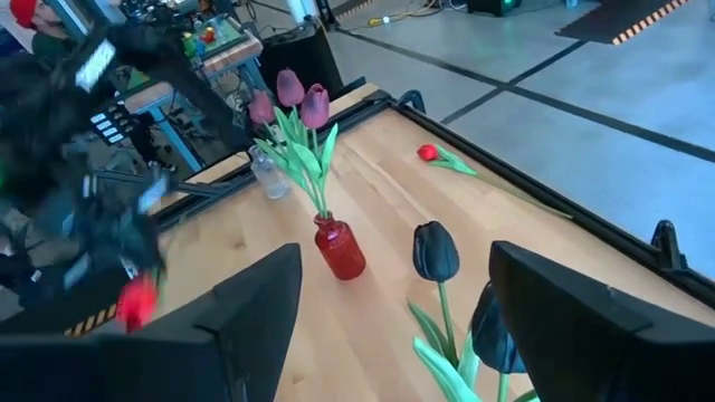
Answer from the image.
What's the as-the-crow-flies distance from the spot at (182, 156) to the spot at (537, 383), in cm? around 232.6cm
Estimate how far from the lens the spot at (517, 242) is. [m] around 0.549m
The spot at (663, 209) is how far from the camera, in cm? around 138.4cm
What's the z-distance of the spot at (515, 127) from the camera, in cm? around 202.8cm
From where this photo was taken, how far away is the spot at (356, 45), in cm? around 387.3cm
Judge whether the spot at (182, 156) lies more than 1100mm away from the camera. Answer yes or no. yes
